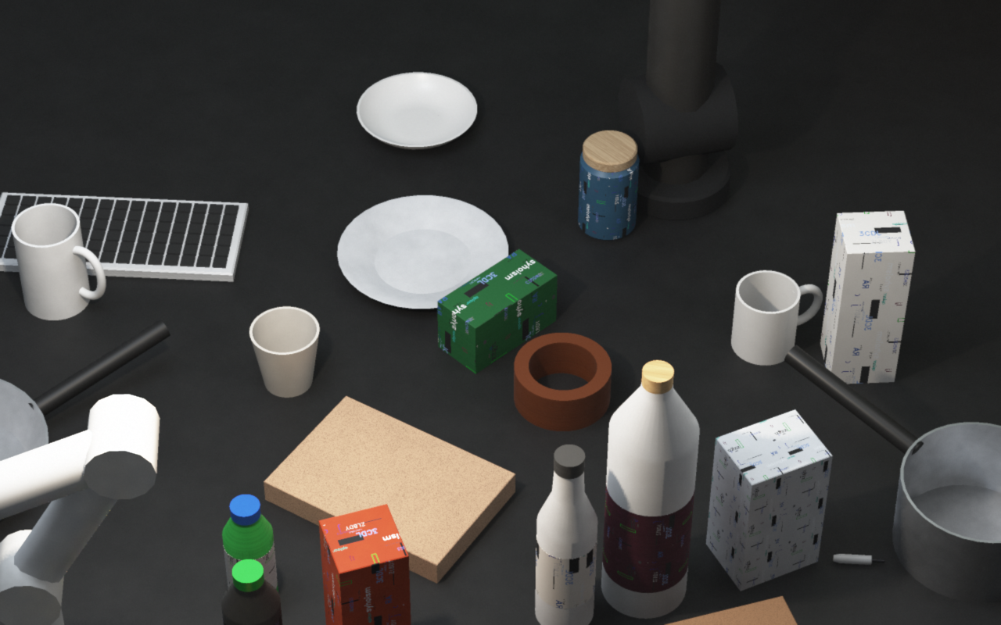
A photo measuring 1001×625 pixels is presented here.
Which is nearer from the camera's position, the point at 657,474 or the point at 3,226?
the point at 657,474

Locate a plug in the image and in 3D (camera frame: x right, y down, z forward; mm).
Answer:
(855, 559), at (370, 258, 2539)

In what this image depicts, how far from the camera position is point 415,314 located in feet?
9.258

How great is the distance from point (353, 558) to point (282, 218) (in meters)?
0.742

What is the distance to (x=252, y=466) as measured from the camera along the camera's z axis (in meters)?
2.644

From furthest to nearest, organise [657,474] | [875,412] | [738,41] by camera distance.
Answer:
[738,41]
[875,412]
[657,474]

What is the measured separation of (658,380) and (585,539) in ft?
0.626

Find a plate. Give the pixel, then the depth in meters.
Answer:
[418,249], 2.899 meters

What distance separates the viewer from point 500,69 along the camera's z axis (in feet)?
10.377

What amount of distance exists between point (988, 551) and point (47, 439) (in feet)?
3.263

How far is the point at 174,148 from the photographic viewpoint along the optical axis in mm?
3042

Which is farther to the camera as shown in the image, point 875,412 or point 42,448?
point 875,412

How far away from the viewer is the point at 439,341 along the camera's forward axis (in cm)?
277.5

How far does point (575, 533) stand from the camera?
93.60 inches

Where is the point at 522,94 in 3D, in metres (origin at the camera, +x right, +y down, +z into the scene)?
(0.028, -0.279, 3.125)

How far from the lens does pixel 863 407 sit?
256.6 cm

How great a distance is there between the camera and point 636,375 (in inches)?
108.26

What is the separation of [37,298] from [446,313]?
47.6 cm

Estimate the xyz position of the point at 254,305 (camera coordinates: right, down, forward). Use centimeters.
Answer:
(-28.6, -0.8, 283.2)
